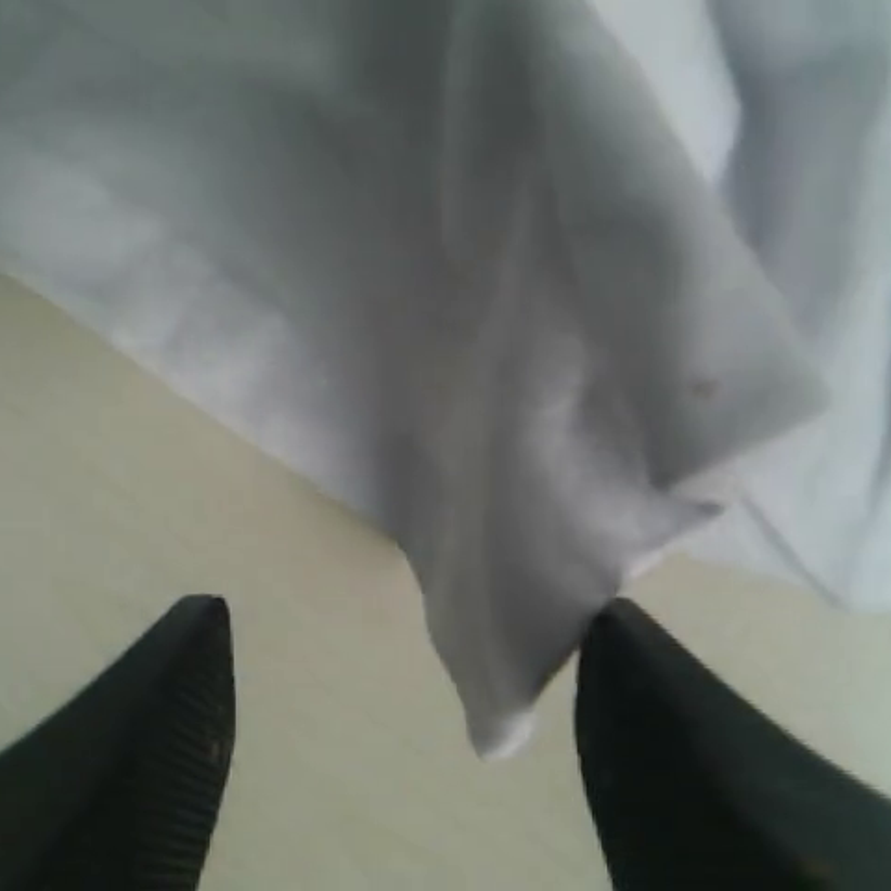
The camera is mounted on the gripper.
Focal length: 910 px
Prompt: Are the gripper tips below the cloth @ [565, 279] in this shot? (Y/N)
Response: Y

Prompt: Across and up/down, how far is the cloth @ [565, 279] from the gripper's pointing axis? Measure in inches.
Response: right: 1.0 inches, up: 1.6 inches

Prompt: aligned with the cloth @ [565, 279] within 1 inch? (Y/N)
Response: N

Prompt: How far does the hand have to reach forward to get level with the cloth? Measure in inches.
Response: ~1.4 inches

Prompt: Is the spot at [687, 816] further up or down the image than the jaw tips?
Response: down

